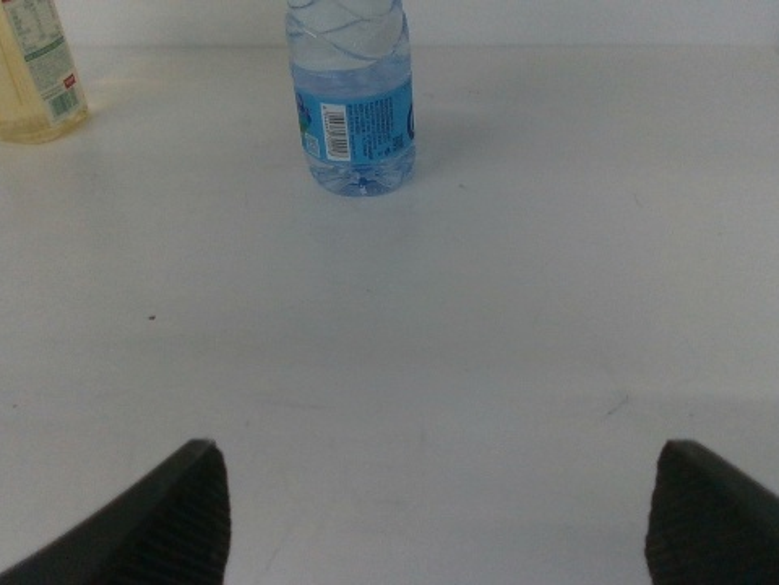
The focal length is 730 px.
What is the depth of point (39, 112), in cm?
48.1
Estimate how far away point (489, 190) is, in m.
0.418
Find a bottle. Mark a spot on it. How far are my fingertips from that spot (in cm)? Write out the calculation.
Where the fingertips would meet: pixel (443, 487), depth ≈ 11.9 cm
Bottle: pixel (346, 33), depth ≈ 36.6 cm
Ahead = object depth − fingertip depth = 36.6 − 11.9 = 24.7 cm
Right of the fingertips ≈ -3.5 cm
Down from the fingertips ≈ -16.0 cm
Total distance = √(ahead² + right² + down²) = √(24.7² + (-3.5)² + (-16.0)²) = 29.6 cm
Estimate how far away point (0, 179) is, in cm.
45.2
